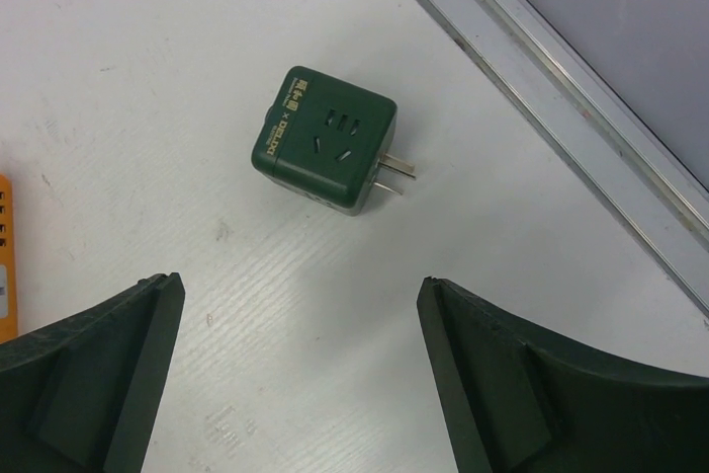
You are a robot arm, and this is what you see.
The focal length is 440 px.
The dark green cube plug, left or right of the fingertips, and how much? Answer: Relative to the jaws, the side-to-side position of the dark green cube plug is 1.1 centimeters to the right.
How far to go forward till I'm level with the dark green cube plug? Answer: The along-axis distance from the fingertips to the dark green cube plug works out to 8.5 centimeters.
